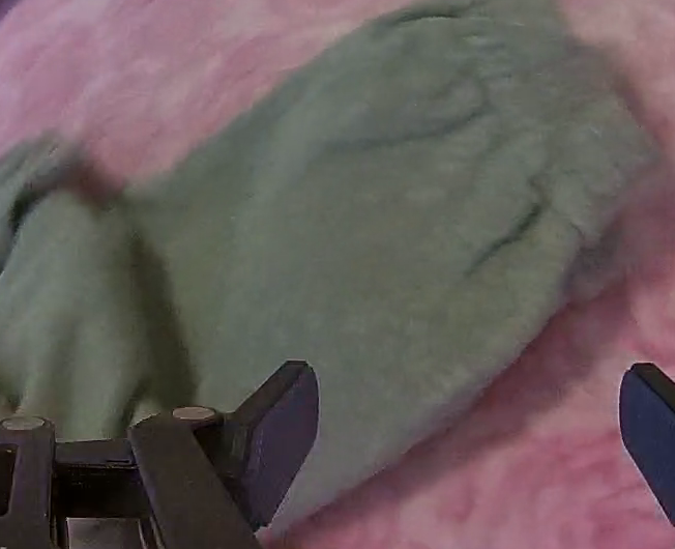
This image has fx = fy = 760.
Q1. How far away does the surface at (596, 113) sit from the point where this was shot? Answer in a sentence.
A1. The surface at (596, 113) is at a depth of 30.7 cm.

Q2. Guess how far the surface at (445, 465) is from the lens. Answer in a sentence.
A2. The estimated depth of the surface at (445, 465) from the camera is 34.9 cm.

Q3. Looking at this photo, what's the depth of the surface at (48, 373)? Answer in a sentence.
A3. The depth of the surface at (48, 373) is 39.6 cm.

Q4. What is the depth value of the surface at (437, 336)? Answer in a sentence.
A4. The estimated depth of the surface at (437, 336) from the camera is 34.0 cm.

